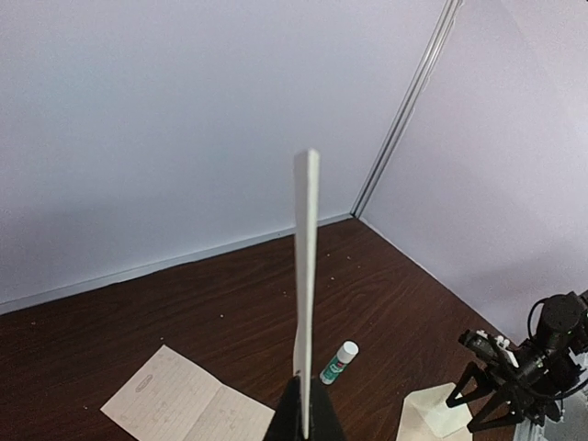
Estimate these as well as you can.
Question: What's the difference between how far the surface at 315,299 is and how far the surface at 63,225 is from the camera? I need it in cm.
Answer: 24.6

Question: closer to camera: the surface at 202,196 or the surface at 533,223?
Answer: surface at 202,196

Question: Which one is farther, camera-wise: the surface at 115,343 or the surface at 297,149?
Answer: surface at 297,149

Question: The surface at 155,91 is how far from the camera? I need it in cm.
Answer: 36.2

